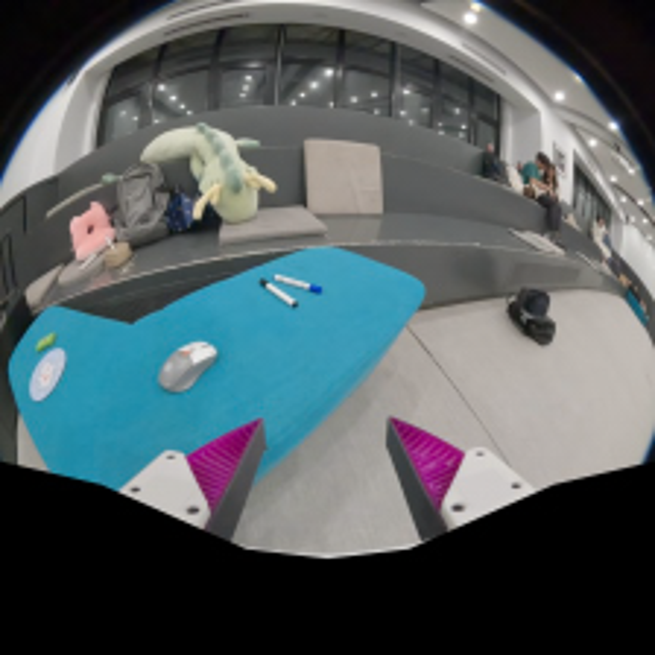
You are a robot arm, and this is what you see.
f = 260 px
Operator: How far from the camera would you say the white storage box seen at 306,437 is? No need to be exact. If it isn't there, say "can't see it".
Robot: can't see it
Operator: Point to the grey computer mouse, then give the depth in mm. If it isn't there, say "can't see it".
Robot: 188,366, 384 mm
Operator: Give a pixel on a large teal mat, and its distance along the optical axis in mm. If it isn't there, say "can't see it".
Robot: 235,352, 464 mm
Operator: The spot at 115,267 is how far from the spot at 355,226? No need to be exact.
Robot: approximately 1160 mm
